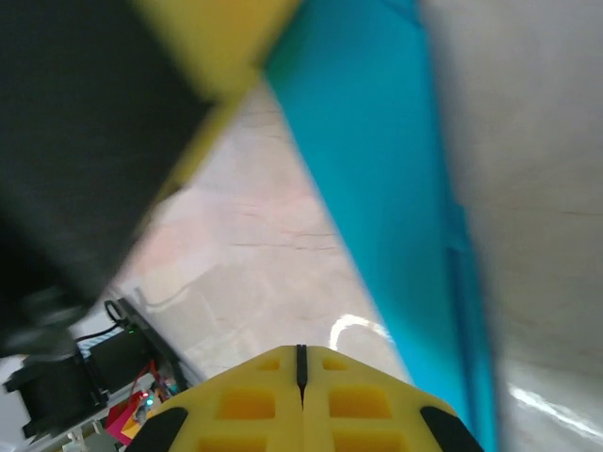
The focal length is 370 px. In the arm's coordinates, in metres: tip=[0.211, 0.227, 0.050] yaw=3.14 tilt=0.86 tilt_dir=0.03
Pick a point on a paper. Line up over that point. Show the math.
Paper: at (386, 188)
Spot straight below the gripper: (388, 307)
Gap right in the picture ≈ -0.004 m
Gap up in the picture ≈ 0.038 m
Picture right, in the arm's axes = (cos(yaw), sin(yaw)) = (cos(3.14), sin(3.14)) = (-1.000, 0.002)
Picture up, in the arm's axes = (-sin(yaw), cos(yaw)) = (-0.002, -1.000)
Move = gap right · picture right + gap up · picture up = -0.004 · (-1.000, 0.002) + 0.038 · (-0.002, -1.000) = (0.004, -0.038) m
New position = tip + move = (0.211, 0.227) + (0.004, -0.038) = (0.215, 0.189) m
Length of the move = √(0.004² + (-0.038)²) = 0.038 m
Lined up to begin with (within 0.02 m)? 0.038 ≥ 0.02, so no
